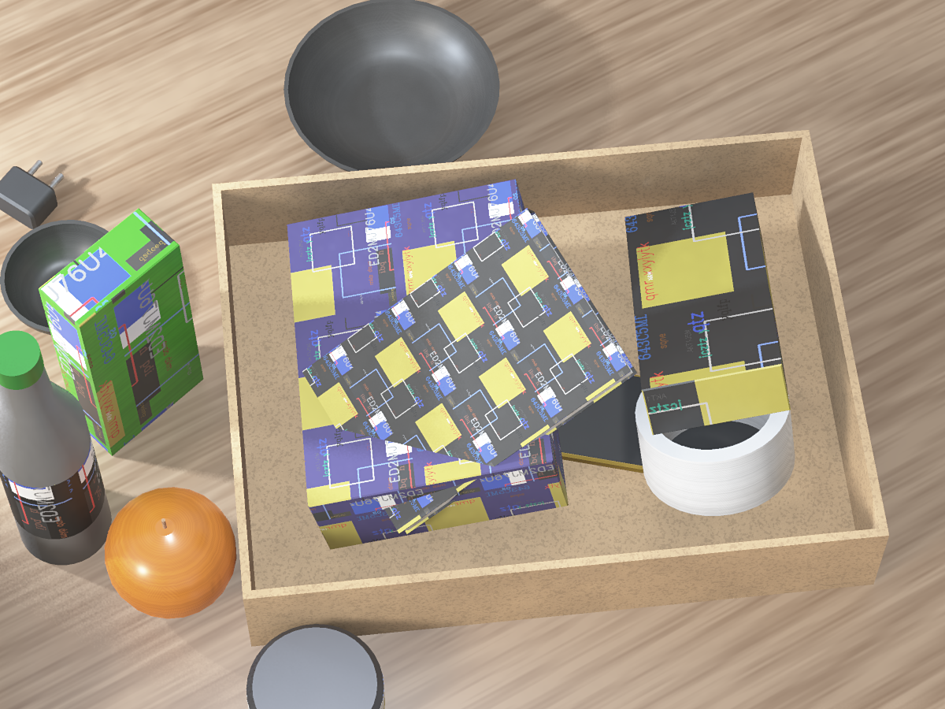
> The bowl at pixel [391, 86] to the box at pixel [124, 329], how far, in metres? Round it. Reply in plain English.
It's about 0.3 m.
> Quick one: depth of the box at pixel [124, 329], in metres? Round it. Reply in plain English.
Estimated at 1.7 m.
> Ranking the bottle at pixel [48, 459] and the bowl at pixel [391, 86] by distance from the camera, which comes out farther? Reply in plain English.
Farther: the bowl
